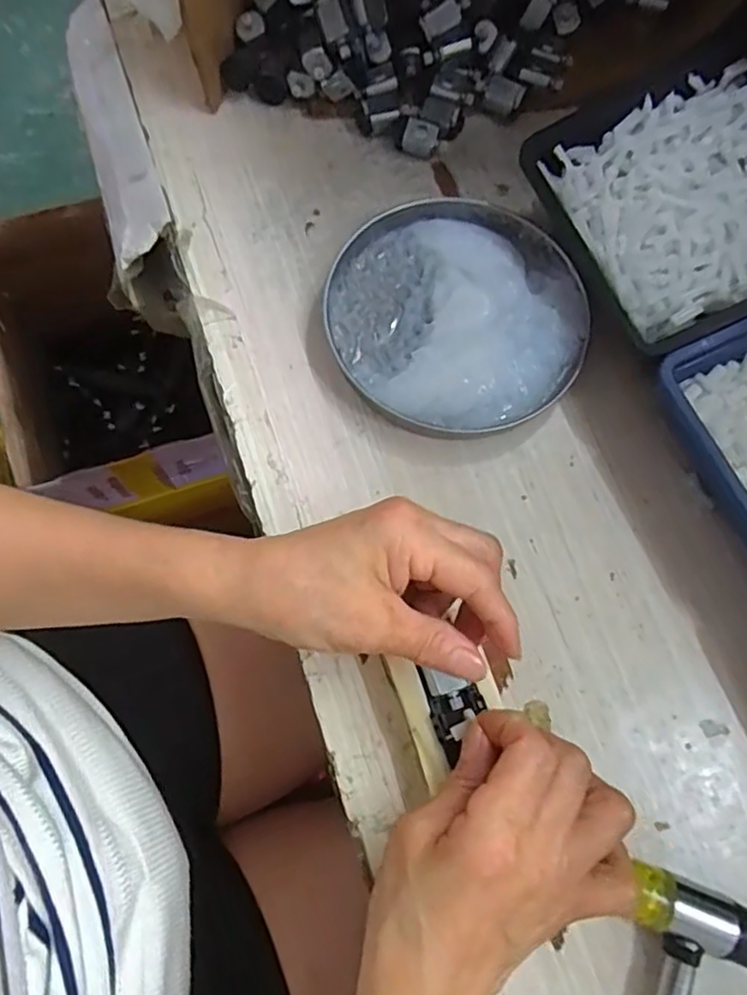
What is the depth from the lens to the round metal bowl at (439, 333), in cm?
36.5
